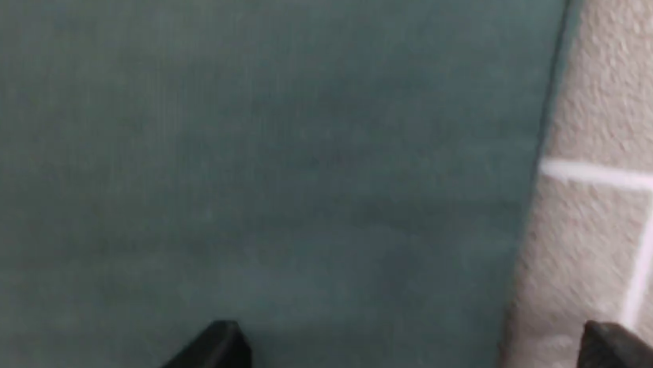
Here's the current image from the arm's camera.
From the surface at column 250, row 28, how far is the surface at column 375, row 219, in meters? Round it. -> 0.03m
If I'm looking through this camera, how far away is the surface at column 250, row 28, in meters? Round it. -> 0.10m
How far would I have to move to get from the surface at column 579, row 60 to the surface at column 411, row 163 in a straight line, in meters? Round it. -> 0.03m
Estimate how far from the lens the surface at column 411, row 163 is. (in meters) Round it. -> 0.11m
